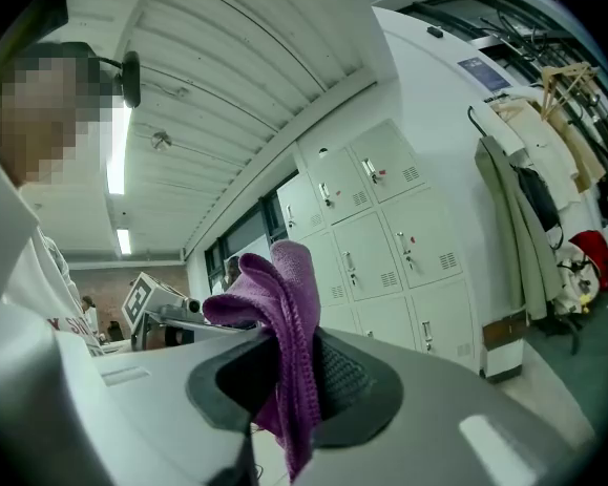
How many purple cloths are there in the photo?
There is one purple cloth.

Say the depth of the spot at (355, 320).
I'd estimate 81.6 cm.

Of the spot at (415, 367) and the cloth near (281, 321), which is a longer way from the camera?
It would be the cloth near (281, 321).

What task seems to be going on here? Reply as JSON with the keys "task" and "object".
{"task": "holding or moving a piece of fabric with the gripper", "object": "cloth"}

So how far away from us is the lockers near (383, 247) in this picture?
I'd say 76.2 cm.

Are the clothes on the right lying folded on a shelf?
No, they're hanging up.

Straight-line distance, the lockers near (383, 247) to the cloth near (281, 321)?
It's about 79.4 cm.

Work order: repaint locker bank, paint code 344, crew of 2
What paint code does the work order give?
Paint code 344.

